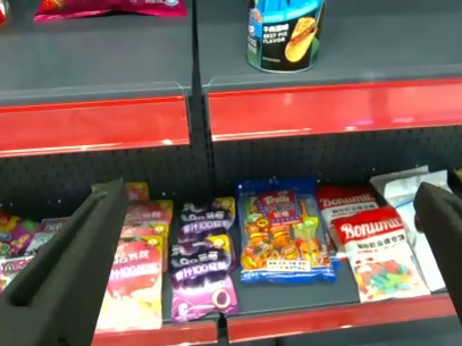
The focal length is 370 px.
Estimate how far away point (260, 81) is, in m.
0.303
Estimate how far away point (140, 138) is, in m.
0.306
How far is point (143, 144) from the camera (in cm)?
30.8
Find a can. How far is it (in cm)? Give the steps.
Position in the image: (285, 20)
Opposite edges: (248, 36), (318, 36)
Span in the image = 318 - 248 = 70 px
Actual span ≈ 5.9 cm
Distance = focal length * actual span / span in the image = 370 * 5.9 / 70 = 31.2 cm
